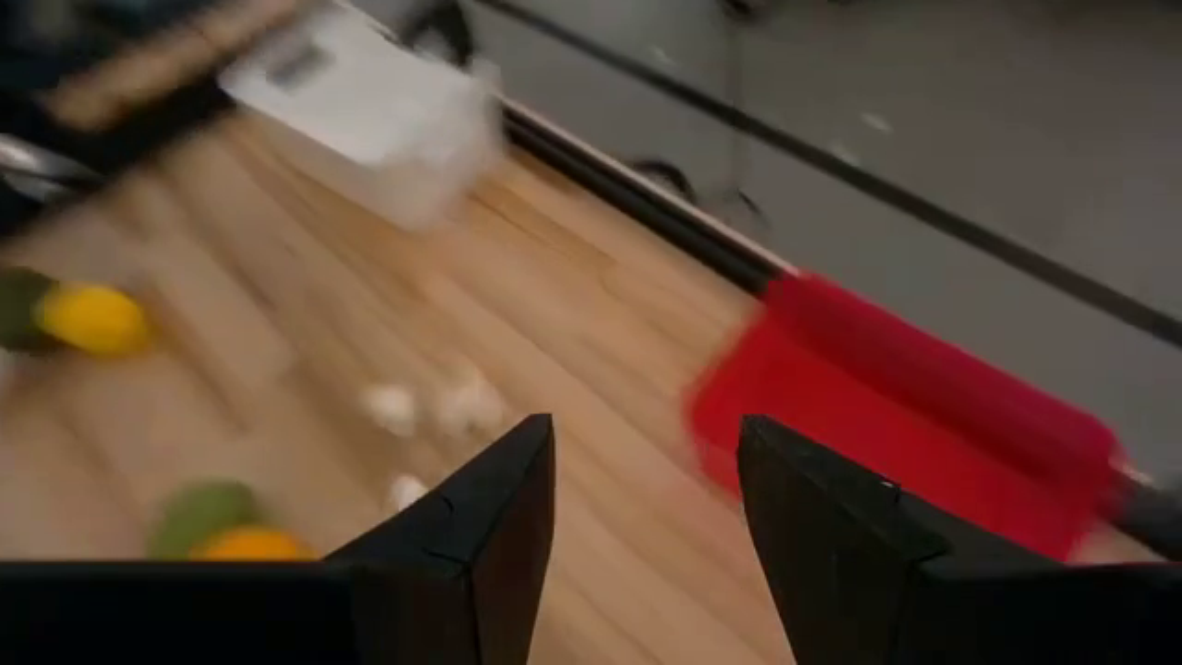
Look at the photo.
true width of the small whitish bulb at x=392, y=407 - 3.3cm.
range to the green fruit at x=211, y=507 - 33.9cm.
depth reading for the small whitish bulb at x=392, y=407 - 37.8cm.
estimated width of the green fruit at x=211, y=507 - 3.3cm.
